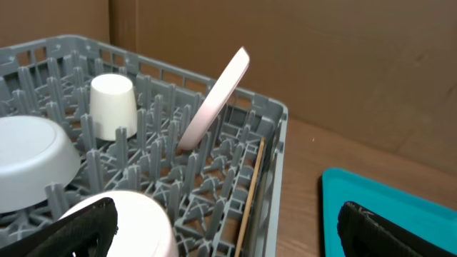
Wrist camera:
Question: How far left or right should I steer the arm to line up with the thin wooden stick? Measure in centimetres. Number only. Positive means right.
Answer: 6.7

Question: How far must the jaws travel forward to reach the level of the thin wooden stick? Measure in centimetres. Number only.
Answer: 34.1

